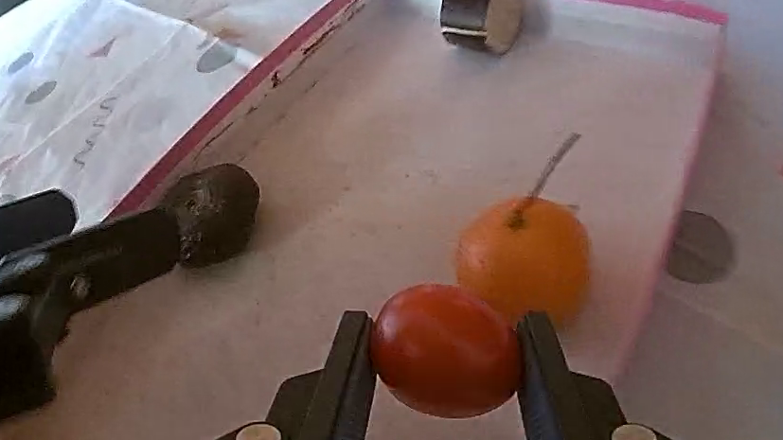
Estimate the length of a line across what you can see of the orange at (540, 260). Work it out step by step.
Physical size ≈ 4.0 cm
Opposite edges: (453, 254), (590, 265)
Apparent size = √((590 − 453)² + (265 − 254)²) = 137 px
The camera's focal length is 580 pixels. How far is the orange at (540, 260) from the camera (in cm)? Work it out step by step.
Distance = focal length × physical size ÷ apparent size = 580 × 4.0 ÷ 137 = 16.9 cm
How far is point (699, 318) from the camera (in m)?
0.168
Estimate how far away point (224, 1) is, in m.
0.396
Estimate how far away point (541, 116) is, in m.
0.238
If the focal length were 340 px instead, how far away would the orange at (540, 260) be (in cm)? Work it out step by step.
Distance = focal length × physical size ÷ apparent size = 340 × 4.0 ÷ 137 = 9.9 cm
